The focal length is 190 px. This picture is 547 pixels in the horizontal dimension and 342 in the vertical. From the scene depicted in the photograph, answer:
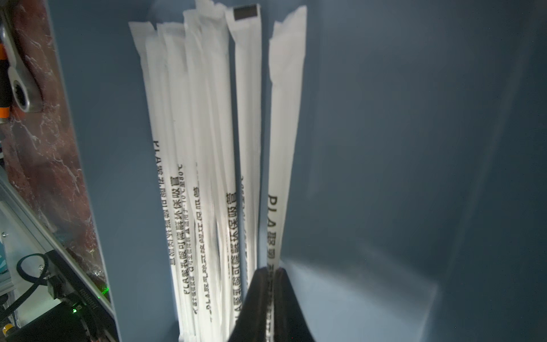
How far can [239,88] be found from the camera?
90mm

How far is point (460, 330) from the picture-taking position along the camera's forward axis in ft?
0.27

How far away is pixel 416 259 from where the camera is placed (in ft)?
0.27

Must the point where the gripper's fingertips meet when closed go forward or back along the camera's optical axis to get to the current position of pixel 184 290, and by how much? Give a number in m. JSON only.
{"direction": "forward", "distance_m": 0.055}

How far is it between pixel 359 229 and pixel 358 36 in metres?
0.07

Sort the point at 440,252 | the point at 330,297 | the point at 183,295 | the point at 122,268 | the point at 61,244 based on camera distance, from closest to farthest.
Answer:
1. the point at 440,252
2. the point at 330,297
3. the point at 122,268
4. the point at 183,295
5. the point at 61,244

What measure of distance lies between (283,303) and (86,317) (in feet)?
1.09

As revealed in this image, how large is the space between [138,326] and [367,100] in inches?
8.33

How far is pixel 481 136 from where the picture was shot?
6.5 cm

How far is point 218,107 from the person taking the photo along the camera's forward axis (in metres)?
0.10

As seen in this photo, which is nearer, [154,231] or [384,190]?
[384,190]

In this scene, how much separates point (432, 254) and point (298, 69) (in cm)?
9.2

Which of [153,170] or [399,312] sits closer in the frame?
[399,312]

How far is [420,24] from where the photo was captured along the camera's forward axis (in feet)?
0.21

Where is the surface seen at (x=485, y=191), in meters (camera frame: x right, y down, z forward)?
(0.078, 0.008, 0.068)

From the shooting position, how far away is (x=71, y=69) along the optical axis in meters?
0.09

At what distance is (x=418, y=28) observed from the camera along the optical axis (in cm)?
6.4

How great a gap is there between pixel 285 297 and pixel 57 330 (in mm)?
342

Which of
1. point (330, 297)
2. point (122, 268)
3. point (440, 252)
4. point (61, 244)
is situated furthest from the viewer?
point (61, 244)

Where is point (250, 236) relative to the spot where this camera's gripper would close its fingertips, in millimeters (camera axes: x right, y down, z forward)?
(-12, -13, 19)

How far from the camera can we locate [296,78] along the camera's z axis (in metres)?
0.08

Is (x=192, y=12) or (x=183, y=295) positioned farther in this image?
(x=183, y=295)

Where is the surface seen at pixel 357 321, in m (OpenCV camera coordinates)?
(0.046, 0.075, 0.100)

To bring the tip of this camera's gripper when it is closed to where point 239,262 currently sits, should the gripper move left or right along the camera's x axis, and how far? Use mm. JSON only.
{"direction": "left", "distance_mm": 21}

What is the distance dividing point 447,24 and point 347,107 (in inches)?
1.44

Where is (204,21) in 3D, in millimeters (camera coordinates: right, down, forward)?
(-30, -63, 88)

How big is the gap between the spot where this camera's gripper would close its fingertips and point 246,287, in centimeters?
4.5
